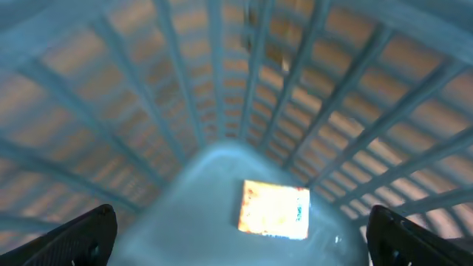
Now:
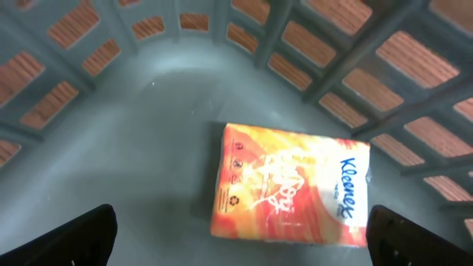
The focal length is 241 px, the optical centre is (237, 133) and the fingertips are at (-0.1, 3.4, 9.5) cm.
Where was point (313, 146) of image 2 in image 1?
[283, 191]
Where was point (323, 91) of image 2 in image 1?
[288, 166]
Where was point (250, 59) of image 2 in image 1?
[255, 150]
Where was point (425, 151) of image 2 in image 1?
[333, 194]
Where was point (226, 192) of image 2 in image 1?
[245, 210]
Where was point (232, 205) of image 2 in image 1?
[247, 216]
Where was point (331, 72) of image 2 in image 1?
[289, 159]
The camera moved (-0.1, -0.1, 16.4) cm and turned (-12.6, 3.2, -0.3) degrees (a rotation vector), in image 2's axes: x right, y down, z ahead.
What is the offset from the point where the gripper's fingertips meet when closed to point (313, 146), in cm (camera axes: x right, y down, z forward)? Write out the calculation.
In image 1: (283, 191)
Lens distortion: small
Corrected for the turn = (283, 191) rotated by (12.6, -3.2, 0.3) degrees = (268, 137)
Parallax in x = 268 - 313 = -45 px
Pixels from centre = 268 - 237 = 31 px
Depth = (focal length * move right - pixels from centre * move ahead) / parallax = (241 * (-0.1) - 31 * 16.4) / (-45) = (-24.1 - 508.4) / (-45) = -532.5 / (-45) = 11.8 cm
Right of the camera = (x - centre x) * depth / focal length = (313 - 237) * 11.8 / 241 = 3.7 cm
Down from the camera = (y - centre y) * depth / focal length = (146 - 133) * 11.8 / 241 = 0.6 cm
Offset = (right, down, depth) - fingertips = (3.7, 0.6, 11.8) - (-0.1, 3.4, 9.5) = (3.8, -2.8, 2.3) cm
Would the fingertips close on that exact spot? no
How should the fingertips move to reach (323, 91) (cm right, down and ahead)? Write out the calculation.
In image 1: (288, 166)
Lens distortion: small
Corrected for the turn = (288, 166) rotated by (12.6, -3.2, 0.3) degrees = (274, 113)
Parallax in x = 274 - 323 = -49 px
Pixels from centre = 274 - 237 = 37 px
Depth = (focal length * move right - pixels from centre * move ahead) / parallax = (241 * (-0.1) - 37 * 16.4) / (-49) = (-24.1 - 606.8) / (-49) = -630.9 / (-49) = 12.9 cm
Right of the camera = (x - centre x) * depth / focal length = (323 - 237) * 12.9 / 241 = 4.6 cm
Down from the camera = (y - centre y) * depth / focal length = (91 - 133) * 12.9 / 241 = -2.2 cm
Offset = (right, down, depth) - fingertips = (4.6, -2.2, 12.9) - (-0.1, 3.4, 9.5) = (4.7, -5.6, 3.4) cm
Would the fingertips close on that exact spot? no
